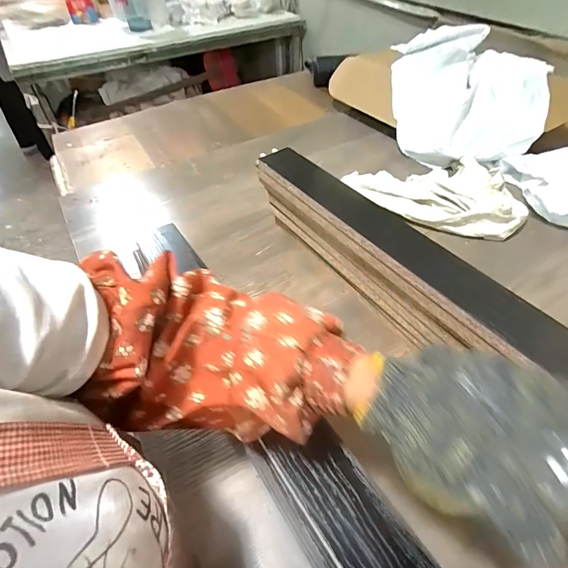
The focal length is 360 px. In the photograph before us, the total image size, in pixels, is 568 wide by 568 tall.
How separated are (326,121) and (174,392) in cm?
74.3

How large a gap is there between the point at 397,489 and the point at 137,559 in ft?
0.805

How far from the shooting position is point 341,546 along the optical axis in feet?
0.816

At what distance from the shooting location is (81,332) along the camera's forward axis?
0.667 ft

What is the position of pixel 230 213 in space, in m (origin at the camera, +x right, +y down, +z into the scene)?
(-0.094, -0.125, 0.639)

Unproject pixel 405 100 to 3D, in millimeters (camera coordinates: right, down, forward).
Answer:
(238, -360, 709)

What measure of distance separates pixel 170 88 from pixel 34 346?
1848mm

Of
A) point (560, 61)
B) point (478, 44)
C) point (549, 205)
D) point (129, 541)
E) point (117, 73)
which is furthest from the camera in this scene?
point (117, 73)

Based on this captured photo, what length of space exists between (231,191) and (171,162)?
193mm

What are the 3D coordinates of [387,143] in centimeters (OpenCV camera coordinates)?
(21.5, -29.3, 75.2)

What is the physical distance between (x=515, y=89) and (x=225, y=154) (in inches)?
21.97

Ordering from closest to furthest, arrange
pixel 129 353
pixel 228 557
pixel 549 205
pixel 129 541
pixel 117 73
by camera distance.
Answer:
pixel 129 541 < pixel 129 353 < pixel 228 557 < pixel 549 205 < pixel 117 73

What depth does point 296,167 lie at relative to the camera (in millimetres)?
540

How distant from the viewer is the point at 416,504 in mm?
329

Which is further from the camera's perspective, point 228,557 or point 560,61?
point 560,61

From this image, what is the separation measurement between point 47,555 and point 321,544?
183mm

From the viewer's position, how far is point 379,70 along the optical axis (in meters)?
0.837

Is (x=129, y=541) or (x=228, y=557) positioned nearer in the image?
(x=129, y=541)

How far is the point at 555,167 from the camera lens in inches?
23.62

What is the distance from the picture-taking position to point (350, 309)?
19.33 inches

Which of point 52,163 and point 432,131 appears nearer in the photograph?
point 432,131

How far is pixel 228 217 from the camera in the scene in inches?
24.63

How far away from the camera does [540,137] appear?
616mm
